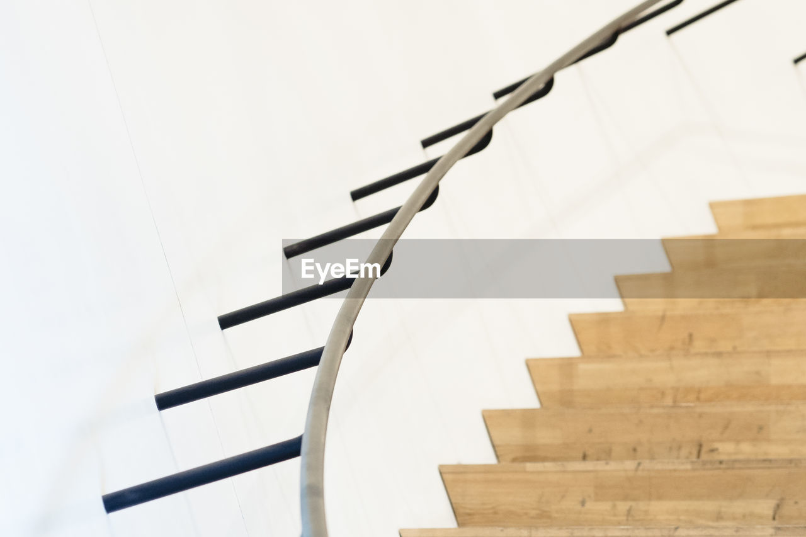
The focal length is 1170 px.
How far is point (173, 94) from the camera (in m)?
2.56
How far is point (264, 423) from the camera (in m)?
2.60
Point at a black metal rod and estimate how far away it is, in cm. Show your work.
Location: (201, 475)
Edge pixels: (103, 505), (301, 442)
Size in pixels = sqrt((301 - 103)^2 + (505 - 442)^2) = 208 px
True size ≈ 38.0 cm
Depth = focal length * true size / size in pixels = 1170 * 38.0 / 208 = 213.8 cm
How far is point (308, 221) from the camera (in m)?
2.89
